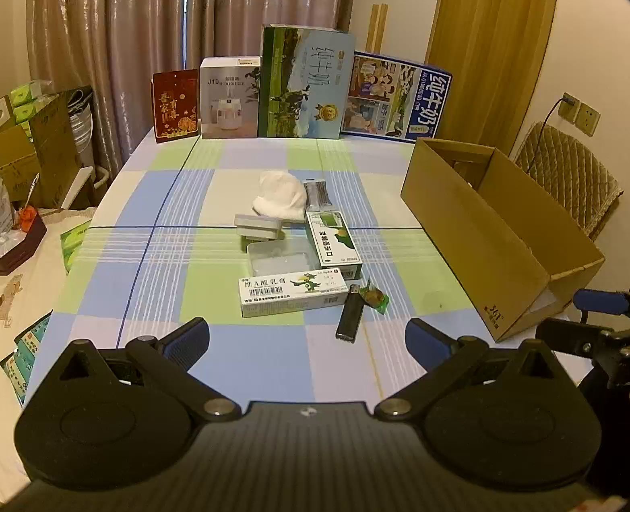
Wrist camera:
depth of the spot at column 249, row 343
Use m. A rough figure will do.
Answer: Depth: 0.31 metres.
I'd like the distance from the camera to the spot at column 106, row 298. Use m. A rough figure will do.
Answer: About 0.32 metres.
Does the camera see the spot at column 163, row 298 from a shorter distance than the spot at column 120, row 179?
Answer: Yes
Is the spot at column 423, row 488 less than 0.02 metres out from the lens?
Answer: No
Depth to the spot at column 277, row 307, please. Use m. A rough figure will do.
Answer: 0.34 metres or so.
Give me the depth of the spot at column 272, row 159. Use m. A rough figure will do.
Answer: 0.60 metres or so.
